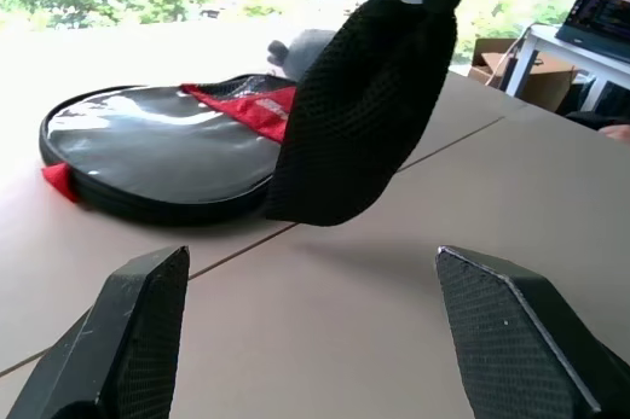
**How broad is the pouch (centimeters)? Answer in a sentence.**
The true width of the pouch is 5.9cm.

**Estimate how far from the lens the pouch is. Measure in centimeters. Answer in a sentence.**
The range from the camera to the pouch is 21.5cm.

